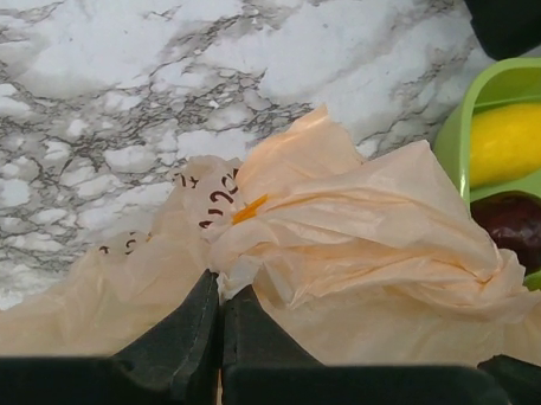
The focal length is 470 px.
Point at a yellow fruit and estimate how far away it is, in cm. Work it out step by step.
Position in the image: (515, 137)
Opposite edges: (507, 107), (520, 176)
Size in the image = √((520 - 507)² + (176 - 107)²) = 70 px
Actual size ≈ 6.0 cm
Depth = focal length · actual size / size in the image = 470 · 6.0 / 70 = 40.3 cm
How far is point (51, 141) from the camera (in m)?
0.359
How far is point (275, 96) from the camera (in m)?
0.401
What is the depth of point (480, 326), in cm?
17.9
